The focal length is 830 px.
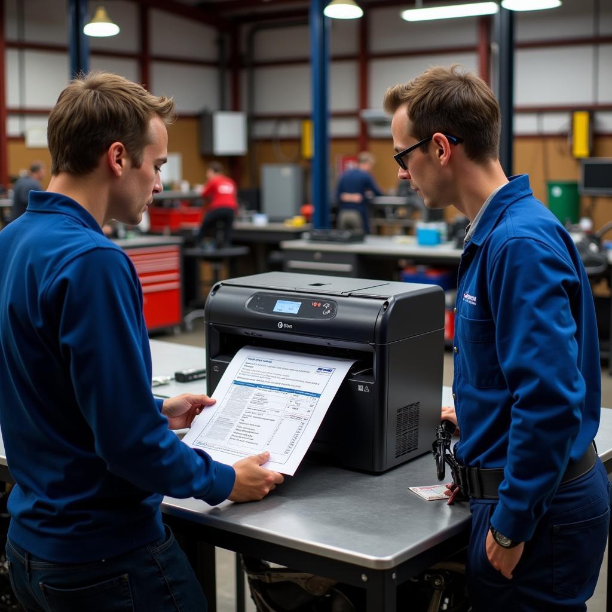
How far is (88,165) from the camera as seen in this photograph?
1.30m

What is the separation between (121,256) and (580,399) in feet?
2.38

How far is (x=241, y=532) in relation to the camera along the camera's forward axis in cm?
144

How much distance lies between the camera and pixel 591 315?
1423 mm

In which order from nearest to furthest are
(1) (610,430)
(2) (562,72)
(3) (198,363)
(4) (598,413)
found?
(4) (598,413)
(1) (610,430)
(3) (198,363)
(2) (562,72)

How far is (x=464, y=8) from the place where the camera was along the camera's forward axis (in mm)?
6184

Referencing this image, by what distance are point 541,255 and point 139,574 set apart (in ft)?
2.63

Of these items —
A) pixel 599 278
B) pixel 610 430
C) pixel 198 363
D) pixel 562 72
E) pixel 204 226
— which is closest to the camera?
pixel 610 430

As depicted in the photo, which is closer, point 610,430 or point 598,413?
point 598,413

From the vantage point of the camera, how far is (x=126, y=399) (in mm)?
1219

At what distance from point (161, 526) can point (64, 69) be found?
10231 millimetres

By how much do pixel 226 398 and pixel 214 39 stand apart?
11.5 metres

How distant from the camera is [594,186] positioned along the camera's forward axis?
8.70 meters

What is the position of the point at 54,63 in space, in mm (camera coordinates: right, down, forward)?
(-3153, -3040, 10461)

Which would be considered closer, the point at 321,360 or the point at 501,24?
the point at 321,360

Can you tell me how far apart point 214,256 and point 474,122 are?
6.34m

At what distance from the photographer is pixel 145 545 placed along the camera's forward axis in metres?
1.34

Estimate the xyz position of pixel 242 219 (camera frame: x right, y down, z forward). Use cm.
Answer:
(-72, -98, 948)

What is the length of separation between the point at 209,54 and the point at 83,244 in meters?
11.8

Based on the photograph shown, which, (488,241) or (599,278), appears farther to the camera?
(599,278)

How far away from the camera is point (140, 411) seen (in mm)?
1232

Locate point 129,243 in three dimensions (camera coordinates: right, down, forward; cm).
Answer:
(-143, -51, 676)

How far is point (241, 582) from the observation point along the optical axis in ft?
8.36
